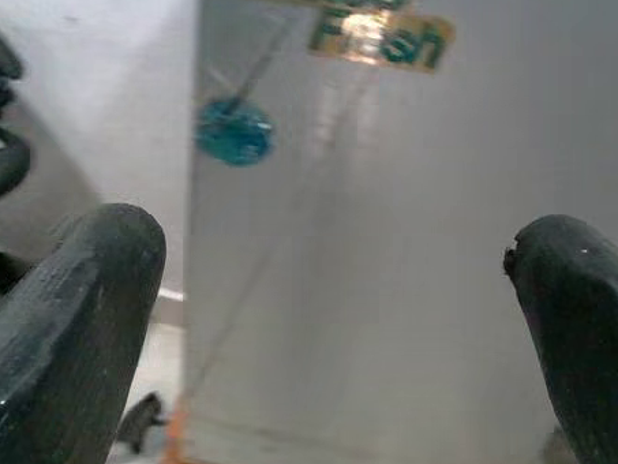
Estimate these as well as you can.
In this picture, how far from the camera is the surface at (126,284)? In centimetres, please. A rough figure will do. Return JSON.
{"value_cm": 8}

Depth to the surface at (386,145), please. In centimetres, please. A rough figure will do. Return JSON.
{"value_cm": 50}

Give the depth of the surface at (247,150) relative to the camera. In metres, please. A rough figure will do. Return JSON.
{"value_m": 0.52}

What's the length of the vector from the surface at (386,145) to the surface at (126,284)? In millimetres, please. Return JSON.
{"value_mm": 438}

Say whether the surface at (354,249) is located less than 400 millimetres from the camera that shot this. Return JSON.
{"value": false}

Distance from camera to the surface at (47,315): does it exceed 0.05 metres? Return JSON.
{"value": true}

